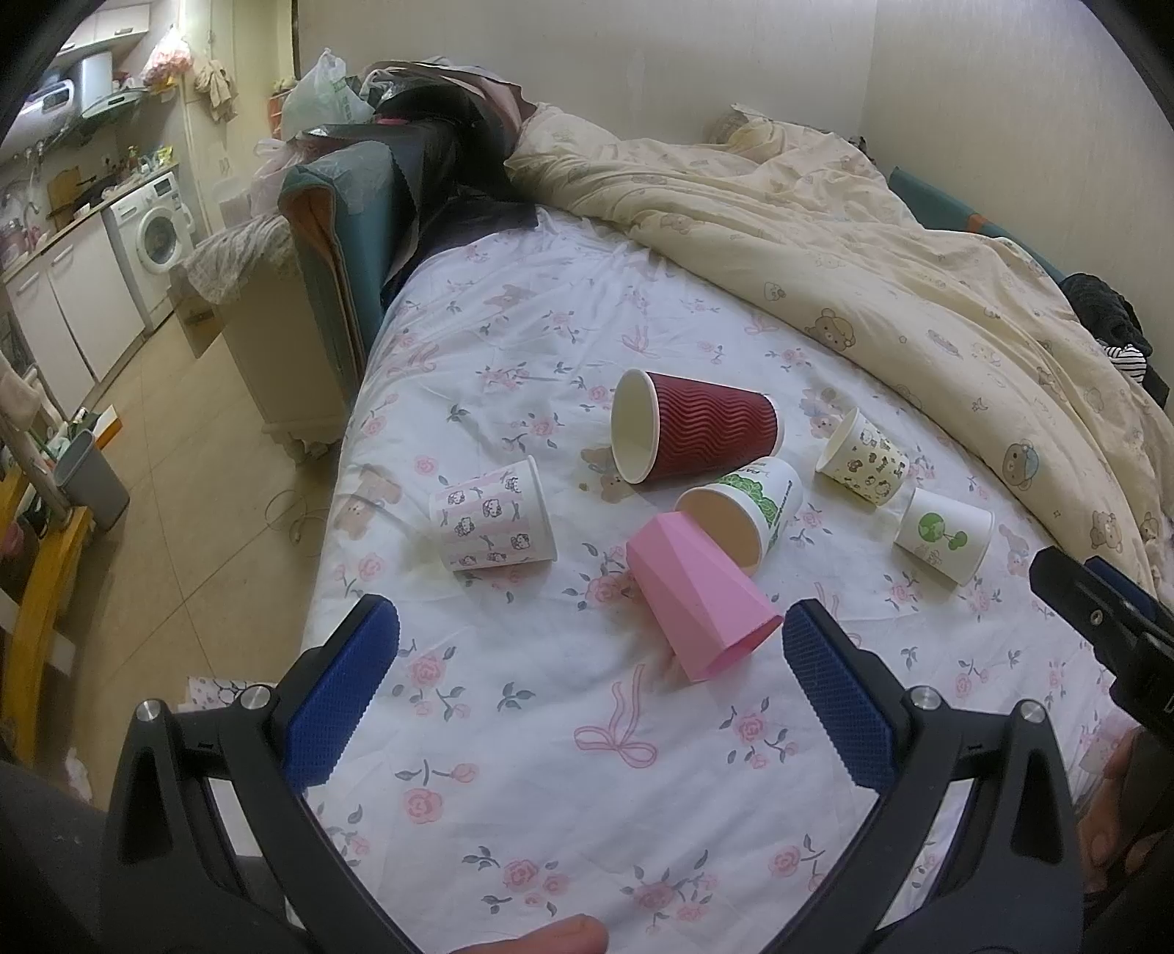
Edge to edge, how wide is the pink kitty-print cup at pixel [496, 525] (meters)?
Close to 0.072 meters.
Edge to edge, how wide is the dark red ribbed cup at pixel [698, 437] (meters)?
Close to 0.076 meters.
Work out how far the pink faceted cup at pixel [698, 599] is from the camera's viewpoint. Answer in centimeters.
It's 23.8 centimeters away.
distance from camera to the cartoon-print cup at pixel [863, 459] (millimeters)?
Roughly 336 millimeters from the viewpoint.
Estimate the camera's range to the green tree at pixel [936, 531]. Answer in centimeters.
28.9 centimeters, roughly.
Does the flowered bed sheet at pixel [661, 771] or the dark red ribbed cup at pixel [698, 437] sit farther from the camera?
That would be the dark red ribbed cup.
